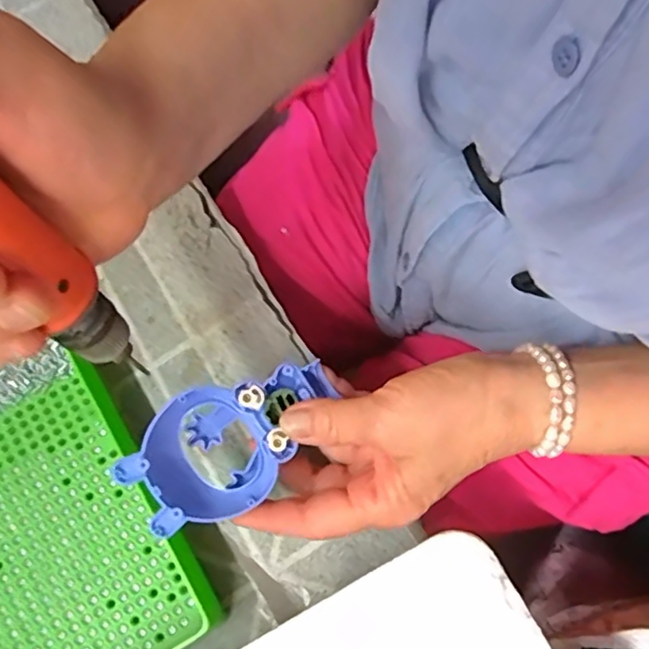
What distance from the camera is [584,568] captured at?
769mm

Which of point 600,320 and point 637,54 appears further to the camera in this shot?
point 600,320

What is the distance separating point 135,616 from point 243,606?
0.179 ft

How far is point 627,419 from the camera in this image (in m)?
0.241

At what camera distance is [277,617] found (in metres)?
0.302

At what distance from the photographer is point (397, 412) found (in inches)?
9.92

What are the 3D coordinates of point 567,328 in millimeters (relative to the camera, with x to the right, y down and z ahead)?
(134, 2, 319)

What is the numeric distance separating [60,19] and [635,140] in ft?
1.312

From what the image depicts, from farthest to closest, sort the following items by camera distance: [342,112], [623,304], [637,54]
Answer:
1. [342,112]
2. [623,304]
3. [637,54]

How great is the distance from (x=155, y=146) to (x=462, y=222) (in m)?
0.169

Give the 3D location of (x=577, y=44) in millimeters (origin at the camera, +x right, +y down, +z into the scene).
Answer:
(86, -94, 207)

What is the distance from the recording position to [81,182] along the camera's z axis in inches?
8.16

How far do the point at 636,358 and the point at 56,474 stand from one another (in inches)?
12.01

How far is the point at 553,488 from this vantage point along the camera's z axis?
0.355 meters

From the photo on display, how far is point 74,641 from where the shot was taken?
0.307 metres

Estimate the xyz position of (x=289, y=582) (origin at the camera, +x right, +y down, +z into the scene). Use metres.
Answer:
(-0.018, 0.136, 0.306)

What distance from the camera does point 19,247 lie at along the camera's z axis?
0.197 m

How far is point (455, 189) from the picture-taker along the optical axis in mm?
333

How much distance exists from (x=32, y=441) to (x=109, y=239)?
169 mm

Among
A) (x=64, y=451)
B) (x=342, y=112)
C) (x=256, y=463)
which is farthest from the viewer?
(x=342, y=112)

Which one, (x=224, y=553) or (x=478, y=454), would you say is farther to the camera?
(x=224, y=553)

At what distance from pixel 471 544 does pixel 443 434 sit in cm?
5.8
